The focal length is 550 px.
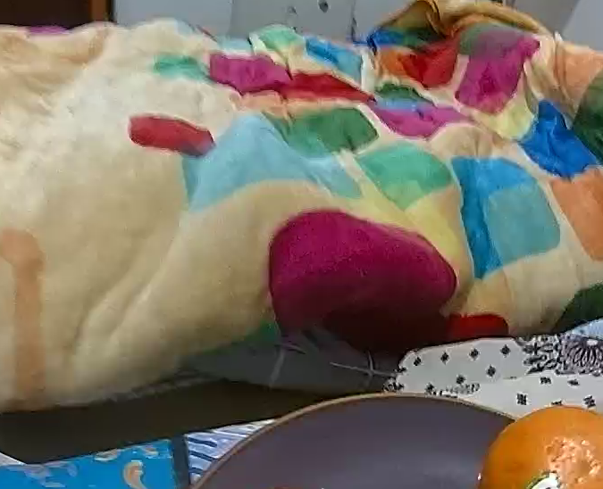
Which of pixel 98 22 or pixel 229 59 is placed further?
pixel 98 22

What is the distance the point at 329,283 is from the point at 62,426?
224 millimetres

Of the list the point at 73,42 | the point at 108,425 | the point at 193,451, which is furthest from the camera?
the point at 73,42

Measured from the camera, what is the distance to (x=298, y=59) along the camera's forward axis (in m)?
0.880

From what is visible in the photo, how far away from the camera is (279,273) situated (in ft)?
1.212

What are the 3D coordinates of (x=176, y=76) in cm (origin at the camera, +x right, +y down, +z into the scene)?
(-15.7, -22.6, 68.7)

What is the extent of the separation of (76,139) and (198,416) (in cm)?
26.9

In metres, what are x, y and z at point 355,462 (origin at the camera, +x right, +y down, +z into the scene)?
(0.022, 0.086, 0.206)

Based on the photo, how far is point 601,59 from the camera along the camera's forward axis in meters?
0.652

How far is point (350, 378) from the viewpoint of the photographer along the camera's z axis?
46.2cm

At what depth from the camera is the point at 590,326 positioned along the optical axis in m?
0.444

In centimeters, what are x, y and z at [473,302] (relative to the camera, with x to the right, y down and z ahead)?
(15.1, 4.6, 46.3)

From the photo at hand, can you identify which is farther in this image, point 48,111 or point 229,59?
point 229,59

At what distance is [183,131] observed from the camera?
52.7 cm

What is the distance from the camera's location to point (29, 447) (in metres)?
0.349

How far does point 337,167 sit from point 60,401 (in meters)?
0.318

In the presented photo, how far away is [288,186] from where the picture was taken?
1.303 ft

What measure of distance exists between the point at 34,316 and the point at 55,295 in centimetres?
2.1

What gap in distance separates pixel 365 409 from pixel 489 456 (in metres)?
0.061

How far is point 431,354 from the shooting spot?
37.3 cm

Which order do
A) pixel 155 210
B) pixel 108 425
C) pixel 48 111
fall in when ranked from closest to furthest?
1. pixel 108 425
2. pixel 155 210
3. pixel 48 111

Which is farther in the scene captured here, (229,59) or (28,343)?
(229,59)

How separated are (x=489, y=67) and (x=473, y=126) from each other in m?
0.260
